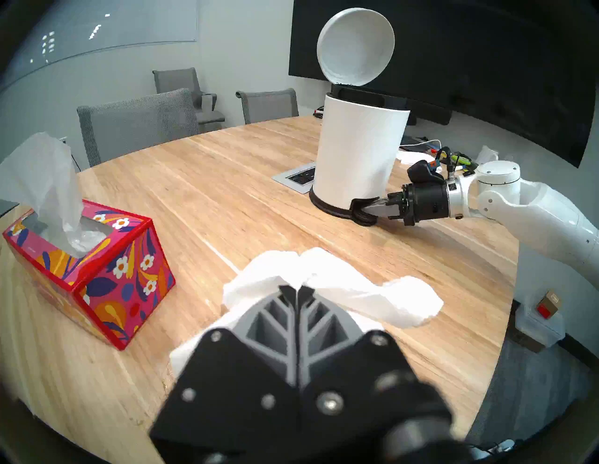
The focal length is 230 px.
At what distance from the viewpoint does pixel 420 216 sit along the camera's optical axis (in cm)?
41.6

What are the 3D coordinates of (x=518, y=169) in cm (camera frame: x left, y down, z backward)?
(-36.6, -10.1, -31.2)

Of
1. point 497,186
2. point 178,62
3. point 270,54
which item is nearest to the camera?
point 497,186

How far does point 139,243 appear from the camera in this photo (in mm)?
243

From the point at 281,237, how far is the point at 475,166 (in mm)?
923

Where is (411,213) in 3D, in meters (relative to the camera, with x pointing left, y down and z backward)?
(-0.212, -0.031, -0.413)

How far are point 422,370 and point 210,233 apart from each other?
15.83 inches

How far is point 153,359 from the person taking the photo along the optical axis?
23.9 cm

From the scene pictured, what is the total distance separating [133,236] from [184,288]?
12.2 centimetres

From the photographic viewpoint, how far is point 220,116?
2122 mm

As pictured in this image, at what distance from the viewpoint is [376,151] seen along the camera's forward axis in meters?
0.417

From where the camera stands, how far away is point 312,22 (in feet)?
3.724

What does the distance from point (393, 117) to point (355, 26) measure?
224mm

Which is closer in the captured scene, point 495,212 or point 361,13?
point 495,212

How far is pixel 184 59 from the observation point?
6.686ft

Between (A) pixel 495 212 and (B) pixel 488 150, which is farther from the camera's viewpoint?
(B) pixel 488 150

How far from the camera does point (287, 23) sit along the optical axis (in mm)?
1344
